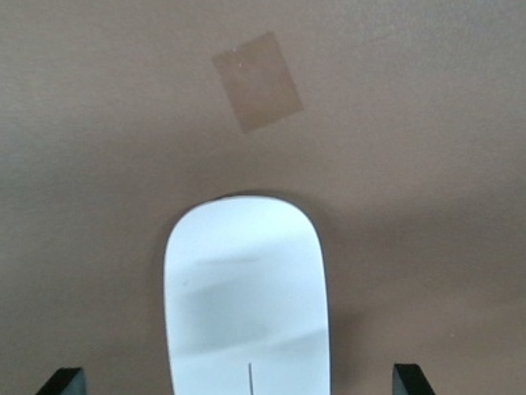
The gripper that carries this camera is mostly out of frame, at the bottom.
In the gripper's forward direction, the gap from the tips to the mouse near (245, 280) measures 25mm.
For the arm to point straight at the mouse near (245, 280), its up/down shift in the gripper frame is 24mm up.
